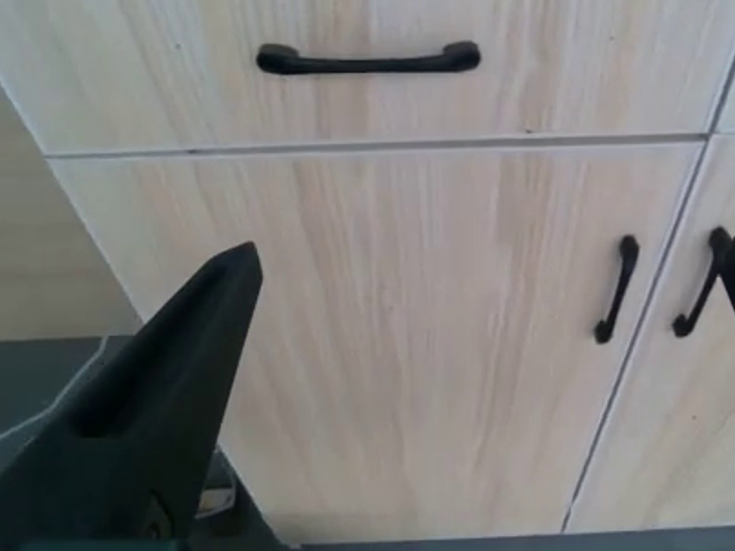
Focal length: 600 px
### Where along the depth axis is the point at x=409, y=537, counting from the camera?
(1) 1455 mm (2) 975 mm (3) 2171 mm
2

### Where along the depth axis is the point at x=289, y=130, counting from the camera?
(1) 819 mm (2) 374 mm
2

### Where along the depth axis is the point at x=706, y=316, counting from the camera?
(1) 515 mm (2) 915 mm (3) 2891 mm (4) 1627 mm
1

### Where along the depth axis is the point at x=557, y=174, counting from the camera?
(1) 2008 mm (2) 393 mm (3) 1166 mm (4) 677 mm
2

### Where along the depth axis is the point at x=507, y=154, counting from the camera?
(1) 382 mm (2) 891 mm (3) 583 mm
1

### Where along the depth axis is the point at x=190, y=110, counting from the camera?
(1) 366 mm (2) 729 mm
1

